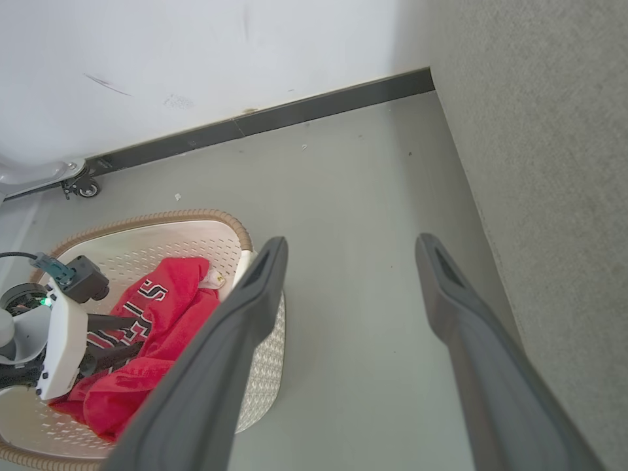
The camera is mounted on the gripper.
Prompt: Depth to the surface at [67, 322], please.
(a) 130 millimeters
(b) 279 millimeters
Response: b

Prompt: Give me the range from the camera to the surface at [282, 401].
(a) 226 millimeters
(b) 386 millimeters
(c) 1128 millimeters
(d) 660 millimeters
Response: b

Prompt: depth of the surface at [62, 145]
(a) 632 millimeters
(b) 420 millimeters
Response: a

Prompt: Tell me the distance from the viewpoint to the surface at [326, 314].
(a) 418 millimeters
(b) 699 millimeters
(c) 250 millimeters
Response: a

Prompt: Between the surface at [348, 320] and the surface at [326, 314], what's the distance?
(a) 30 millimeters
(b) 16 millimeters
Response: a

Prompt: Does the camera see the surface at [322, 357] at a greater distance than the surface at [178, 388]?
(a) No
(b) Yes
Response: b

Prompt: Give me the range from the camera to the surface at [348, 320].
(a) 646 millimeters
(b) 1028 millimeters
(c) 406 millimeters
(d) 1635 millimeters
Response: c

